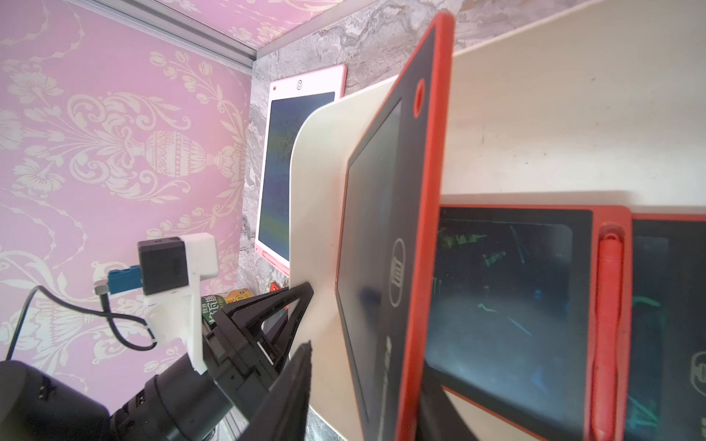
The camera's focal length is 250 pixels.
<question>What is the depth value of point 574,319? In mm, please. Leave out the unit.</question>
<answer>152</answer>
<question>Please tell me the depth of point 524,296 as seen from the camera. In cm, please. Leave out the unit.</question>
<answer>17.0</answer>
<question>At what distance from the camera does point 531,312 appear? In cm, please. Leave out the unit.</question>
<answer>16.7</answer>
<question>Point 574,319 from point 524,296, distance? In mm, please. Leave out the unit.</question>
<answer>27</answer>
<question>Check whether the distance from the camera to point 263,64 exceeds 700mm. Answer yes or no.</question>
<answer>No</answer>
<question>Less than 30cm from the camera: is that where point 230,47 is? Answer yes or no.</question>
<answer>No</answer>
